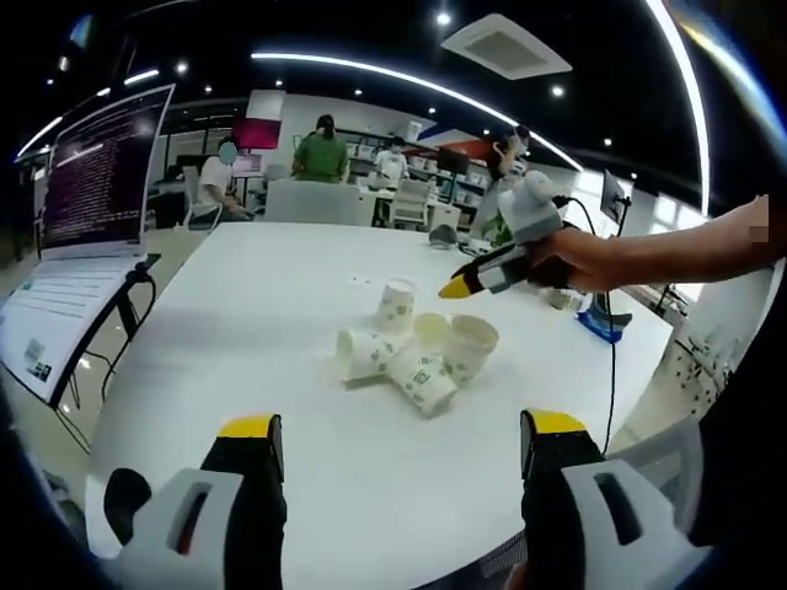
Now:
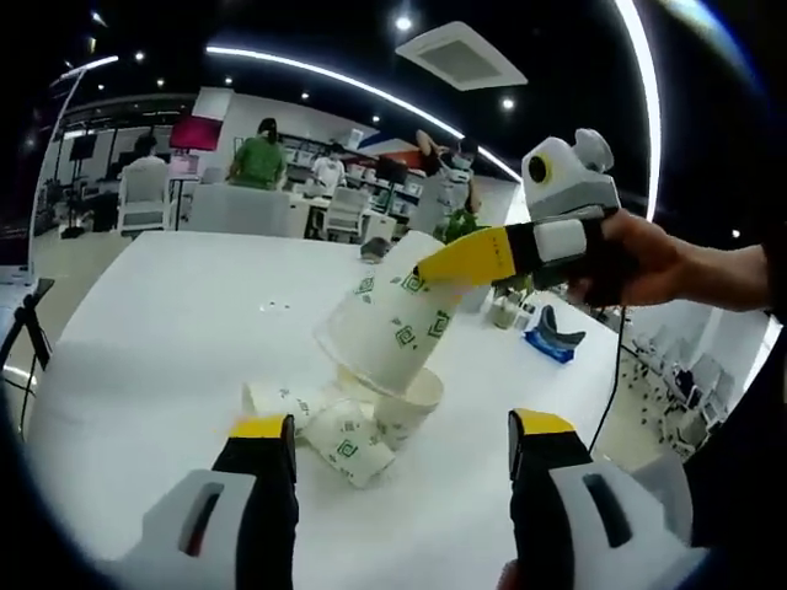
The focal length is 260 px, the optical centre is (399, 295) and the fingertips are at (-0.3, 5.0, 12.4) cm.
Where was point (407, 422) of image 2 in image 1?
[469, 364]
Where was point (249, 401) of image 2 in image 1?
[346, 342]
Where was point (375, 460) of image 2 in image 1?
[443, 388]
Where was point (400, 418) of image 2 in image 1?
[463, 360]
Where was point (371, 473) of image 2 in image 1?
[439, 400]
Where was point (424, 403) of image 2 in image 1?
[484, 345]
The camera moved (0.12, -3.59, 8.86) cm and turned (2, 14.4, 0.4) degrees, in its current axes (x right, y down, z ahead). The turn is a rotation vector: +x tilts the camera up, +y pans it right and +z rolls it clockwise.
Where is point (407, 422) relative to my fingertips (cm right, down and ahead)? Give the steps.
In image 1: (469, 364)
Lens distortion: too large to triangulate
Estimated depth ≈ 26.2 cm
Right of the camera ≈ 0.8 cm
Down from the camera ≈ 14.0 cm
From the fingertips = (right, down, depth) − fingertips = (0.8, 14.0, 26.2) − (-0.3, 5.0, 12.4) = (1.1, 9.0, 13.8) cm
Would the fingertips close on that exact spot? no
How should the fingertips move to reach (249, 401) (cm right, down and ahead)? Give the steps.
In image 1: (346, 342)
Lens distortion: too large to triangulate
Estimated depth ≈ 23.6 cm
Right of the camera ≈ -16.8 cm
Down from the camera ≈ 11.8 cm
From the fingertips = (right, down, depth) − fingertips = (-16.8, 11.8, 23.6) − (-0.3, 5.0, 12.4) = (-16.5, 6.8, 11.2) cm
Would the fingertips close on that exact spot? no
